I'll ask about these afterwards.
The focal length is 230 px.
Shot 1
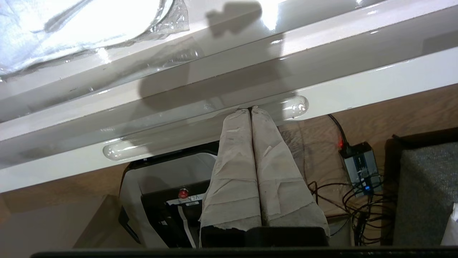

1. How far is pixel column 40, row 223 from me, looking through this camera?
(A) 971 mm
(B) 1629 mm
A
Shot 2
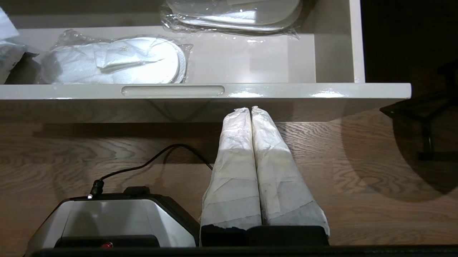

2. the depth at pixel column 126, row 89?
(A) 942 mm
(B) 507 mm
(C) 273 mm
C
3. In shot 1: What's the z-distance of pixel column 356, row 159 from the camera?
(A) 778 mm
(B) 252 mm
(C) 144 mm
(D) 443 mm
A
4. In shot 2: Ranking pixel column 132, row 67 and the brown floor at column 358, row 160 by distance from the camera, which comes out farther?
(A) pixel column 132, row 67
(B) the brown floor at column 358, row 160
B
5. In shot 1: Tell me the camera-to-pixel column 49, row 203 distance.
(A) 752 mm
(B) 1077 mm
B
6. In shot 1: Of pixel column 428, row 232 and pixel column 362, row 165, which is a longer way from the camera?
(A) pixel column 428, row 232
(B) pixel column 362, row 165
B
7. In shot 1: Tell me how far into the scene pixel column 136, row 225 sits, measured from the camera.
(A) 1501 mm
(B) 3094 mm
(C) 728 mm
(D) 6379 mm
C
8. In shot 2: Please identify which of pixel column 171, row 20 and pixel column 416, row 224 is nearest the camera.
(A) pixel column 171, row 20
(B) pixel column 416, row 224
A
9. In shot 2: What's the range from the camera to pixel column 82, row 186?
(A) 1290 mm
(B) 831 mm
B
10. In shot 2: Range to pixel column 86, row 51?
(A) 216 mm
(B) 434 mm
B
